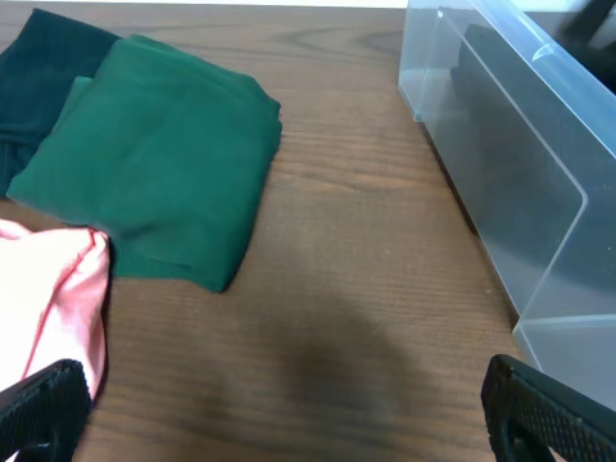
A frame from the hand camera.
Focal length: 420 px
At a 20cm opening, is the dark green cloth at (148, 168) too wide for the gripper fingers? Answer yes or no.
no
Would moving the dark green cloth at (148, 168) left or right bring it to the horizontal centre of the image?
right
